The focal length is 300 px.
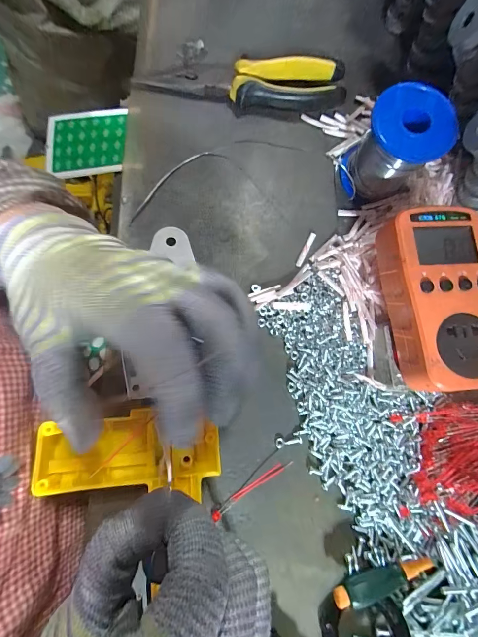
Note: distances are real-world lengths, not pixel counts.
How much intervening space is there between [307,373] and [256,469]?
0.083 metres

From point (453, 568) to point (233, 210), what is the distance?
1.050 ft

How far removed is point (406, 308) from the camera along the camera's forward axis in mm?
199

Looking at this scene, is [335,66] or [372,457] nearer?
[372,457]

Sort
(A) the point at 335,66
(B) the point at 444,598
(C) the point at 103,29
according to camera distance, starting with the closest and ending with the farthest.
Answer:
(B) the point at 444,598 → (A) the point at 335,66 → (C) the point at 103,29

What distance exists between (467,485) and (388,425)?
0.214ft

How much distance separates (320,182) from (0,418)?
0.968ft

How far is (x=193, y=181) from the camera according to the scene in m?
0.258

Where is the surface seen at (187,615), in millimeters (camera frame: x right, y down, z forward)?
(-17, 99, 99)

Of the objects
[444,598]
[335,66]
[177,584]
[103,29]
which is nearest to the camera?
[177,584]

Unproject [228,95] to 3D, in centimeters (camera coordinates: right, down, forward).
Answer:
(-0.9, -19.8, 26.6)

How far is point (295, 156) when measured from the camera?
0.275 m

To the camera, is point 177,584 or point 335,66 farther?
point 335,66

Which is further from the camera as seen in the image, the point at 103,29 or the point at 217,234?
the point at 103,29

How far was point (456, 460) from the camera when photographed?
21.9 cm

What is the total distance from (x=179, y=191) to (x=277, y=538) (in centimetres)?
28.5

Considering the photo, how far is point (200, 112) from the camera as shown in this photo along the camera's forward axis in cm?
26.8

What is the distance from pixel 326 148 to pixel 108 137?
19.7 centimetres

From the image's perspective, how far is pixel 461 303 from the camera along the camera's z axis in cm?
19.3

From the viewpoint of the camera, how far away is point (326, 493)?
23.0cm

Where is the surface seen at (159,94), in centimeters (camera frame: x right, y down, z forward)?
(-7.0, -19.9, 26.6)

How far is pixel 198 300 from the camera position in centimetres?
13.2

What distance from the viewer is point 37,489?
18.0 cm
